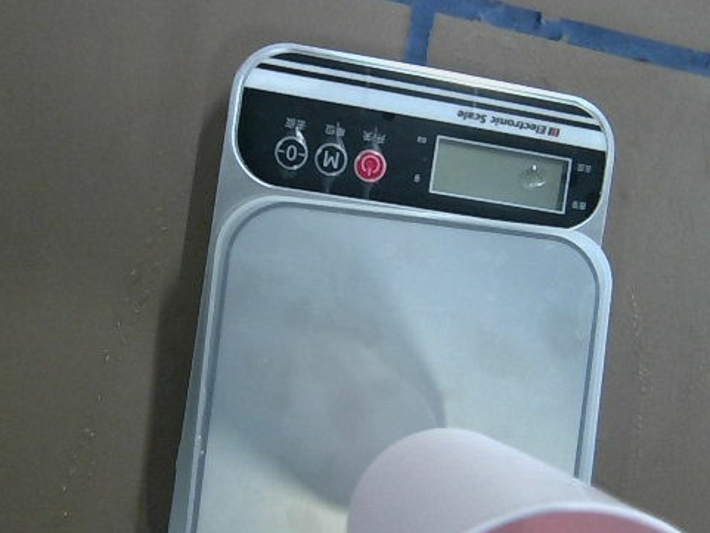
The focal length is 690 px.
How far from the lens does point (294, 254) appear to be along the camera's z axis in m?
0.23

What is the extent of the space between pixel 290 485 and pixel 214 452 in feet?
0.09

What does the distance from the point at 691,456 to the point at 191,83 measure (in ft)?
0.86

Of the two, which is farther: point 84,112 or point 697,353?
point 697,353

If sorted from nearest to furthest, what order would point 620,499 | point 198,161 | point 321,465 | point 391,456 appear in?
point 391,456 → point 321,465 → point 198,161 → point 620,499

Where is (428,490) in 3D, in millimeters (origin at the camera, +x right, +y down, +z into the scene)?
(19, 58, 181)

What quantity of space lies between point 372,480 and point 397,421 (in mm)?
41

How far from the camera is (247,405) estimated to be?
231 mm

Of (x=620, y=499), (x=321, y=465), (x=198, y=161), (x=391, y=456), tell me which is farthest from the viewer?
(x=620, y=499)

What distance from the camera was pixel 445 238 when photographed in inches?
9.51

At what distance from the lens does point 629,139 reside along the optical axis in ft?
0.97

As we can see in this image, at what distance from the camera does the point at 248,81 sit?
240 mm

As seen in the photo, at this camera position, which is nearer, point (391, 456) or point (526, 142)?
point (391, 456)

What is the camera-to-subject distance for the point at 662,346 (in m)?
0.30

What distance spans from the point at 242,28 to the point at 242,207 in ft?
0.26

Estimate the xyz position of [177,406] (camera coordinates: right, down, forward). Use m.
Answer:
(-0.068, 0.054, 0.259)

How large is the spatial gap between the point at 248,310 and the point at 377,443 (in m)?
0.07

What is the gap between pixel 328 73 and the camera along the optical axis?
24.6cm

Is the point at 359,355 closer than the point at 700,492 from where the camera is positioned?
Yes

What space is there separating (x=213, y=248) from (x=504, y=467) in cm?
11.5

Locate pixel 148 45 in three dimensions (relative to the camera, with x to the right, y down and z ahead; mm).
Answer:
(-77, -83, 251)

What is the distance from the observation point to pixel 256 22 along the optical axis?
0.851 ft

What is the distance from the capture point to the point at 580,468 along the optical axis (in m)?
0.26
